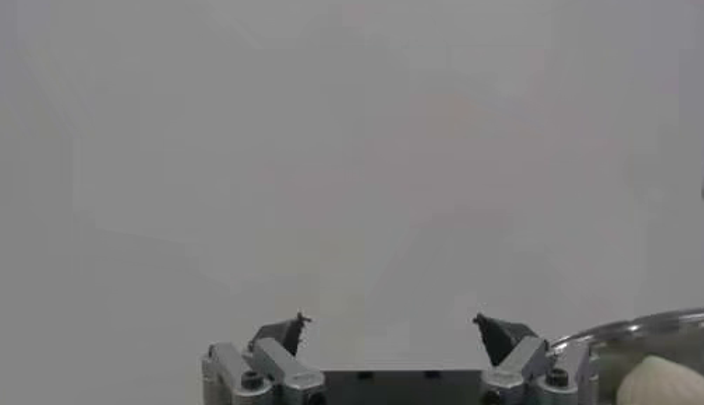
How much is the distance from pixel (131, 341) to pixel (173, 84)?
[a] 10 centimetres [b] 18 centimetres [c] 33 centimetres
[c]

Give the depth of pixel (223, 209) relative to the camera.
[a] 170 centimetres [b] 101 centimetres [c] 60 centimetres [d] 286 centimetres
[c]

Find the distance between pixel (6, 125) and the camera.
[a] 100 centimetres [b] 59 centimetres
[b]

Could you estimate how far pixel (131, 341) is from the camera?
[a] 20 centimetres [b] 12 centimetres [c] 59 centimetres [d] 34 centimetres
[c]

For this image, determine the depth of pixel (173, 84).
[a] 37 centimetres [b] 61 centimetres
[b]

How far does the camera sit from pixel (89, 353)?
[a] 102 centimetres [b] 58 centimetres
[b]

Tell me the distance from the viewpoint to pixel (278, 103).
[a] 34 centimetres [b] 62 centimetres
[b]

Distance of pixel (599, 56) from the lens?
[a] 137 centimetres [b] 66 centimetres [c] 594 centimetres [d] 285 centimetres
[b]

